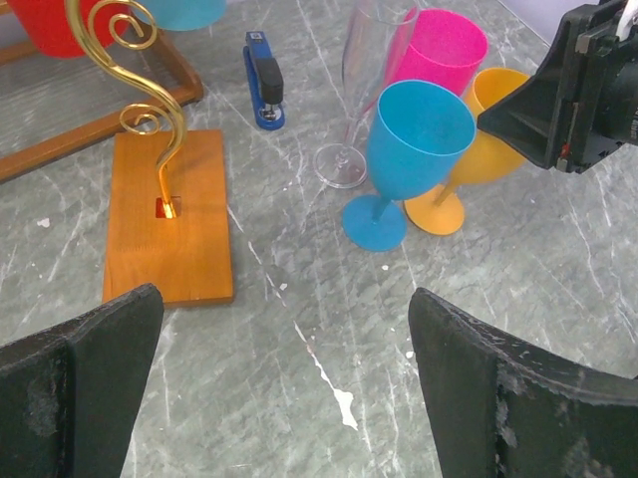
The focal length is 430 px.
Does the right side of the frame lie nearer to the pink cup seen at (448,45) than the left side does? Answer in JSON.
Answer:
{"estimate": "yes"}
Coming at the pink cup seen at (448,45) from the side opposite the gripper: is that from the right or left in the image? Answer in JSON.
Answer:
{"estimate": "right"}
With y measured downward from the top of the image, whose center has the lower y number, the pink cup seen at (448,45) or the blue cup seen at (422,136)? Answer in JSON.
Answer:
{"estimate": "the pink cup"}
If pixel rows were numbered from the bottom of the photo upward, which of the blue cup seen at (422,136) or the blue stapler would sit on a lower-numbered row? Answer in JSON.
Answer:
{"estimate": "the blue cup"}
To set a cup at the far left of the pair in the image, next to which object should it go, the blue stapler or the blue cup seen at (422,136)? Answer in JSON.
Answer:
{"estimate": "the blue stapler"}
